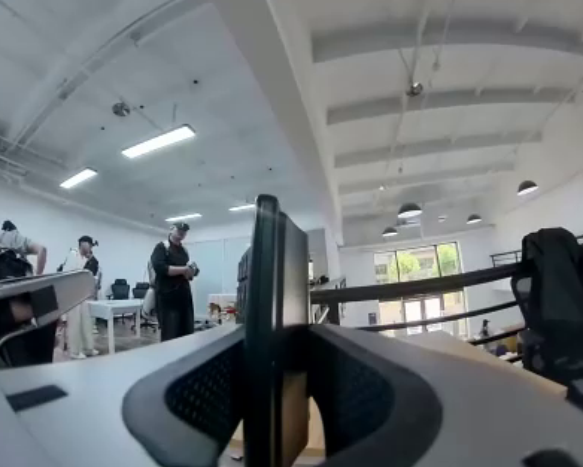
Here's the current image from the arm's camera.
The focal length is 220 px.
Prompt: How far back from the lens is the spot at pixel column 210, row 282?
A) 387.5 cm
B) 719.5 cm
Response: B)

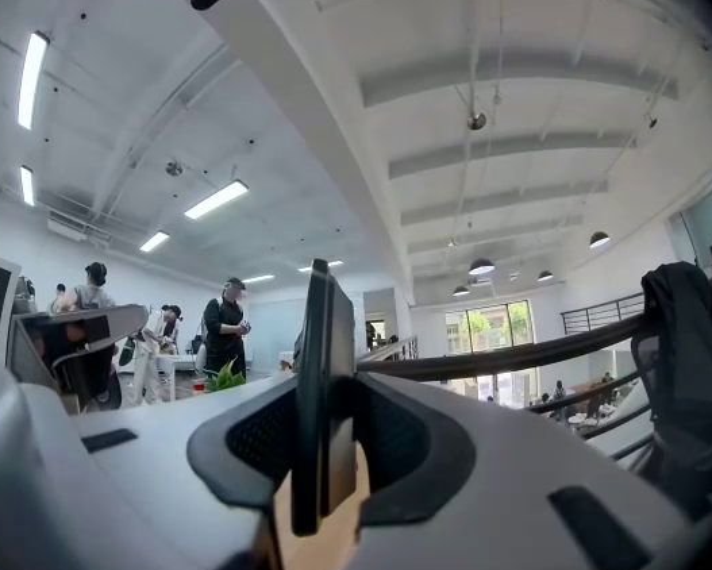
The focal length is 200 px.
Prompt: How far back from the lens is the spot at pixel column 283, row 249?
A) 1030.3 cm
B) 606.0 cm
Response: B)

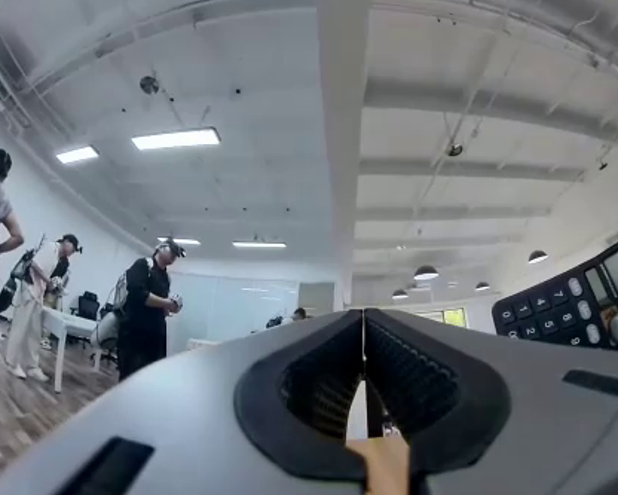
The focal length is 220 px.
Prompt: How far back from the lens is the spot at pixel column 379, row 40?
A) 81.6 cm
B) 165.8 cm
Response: B)

